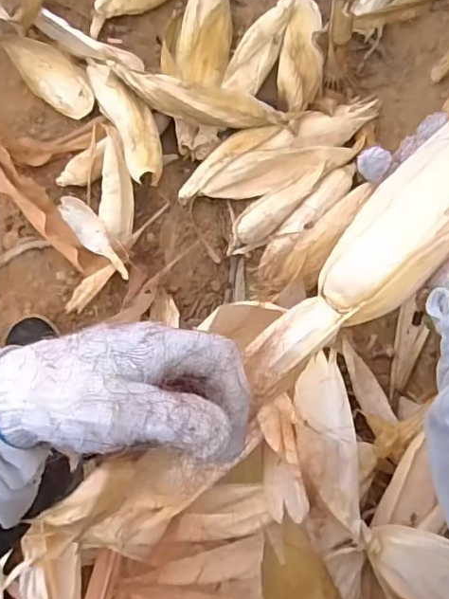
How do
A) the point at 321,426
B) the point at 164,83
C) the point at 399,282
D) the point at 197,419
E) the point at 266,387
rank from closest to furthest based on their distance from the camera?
the point at 197,419 → the point at 399,282 → the point at 266,387 → the point at 321,426 → the point at 164,83

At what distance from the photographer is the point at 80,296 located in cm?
78.3

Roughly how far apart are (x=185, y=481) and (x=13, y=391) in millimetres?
457

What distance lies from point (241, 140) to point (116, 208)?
213 millimetres

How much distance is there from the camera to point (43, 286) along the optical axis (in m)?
0.861

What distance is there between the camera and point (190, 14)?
0.893 meters

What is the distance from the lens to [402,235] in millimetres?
327

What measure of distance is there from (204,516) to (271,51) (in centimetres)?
68.8

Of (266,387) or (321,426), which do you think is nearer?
(266,387)

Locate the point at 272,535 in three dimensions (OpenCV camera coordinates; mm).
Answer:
(51, 250, 600)

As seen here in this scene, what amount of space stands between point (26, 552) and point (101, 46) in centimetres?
76.0

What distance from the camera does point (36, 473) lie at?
330mm

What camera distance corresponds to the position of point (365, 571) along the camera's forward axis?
2.136 ft

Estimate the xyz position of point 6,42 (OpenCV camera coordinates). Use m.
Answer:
(-0.361, -0.426, 0.916)

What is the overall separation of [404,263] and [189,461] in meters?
0.497

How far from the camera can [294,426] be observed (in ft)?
2.272

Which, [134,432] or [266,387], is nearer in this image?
[134,432]

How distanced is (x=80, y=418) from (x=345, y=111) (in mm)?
712

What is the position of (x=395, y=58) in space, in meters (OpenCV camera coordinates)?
(0.290, -0.409, 0.909)

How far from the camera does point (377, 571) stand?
0.638 meters

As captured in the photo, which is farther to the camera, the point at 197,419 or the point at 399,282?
the point at 399,282

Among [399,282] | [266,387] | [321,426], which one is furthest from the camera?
[321,426]

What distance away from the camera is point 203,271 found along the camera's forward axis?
2.875ft
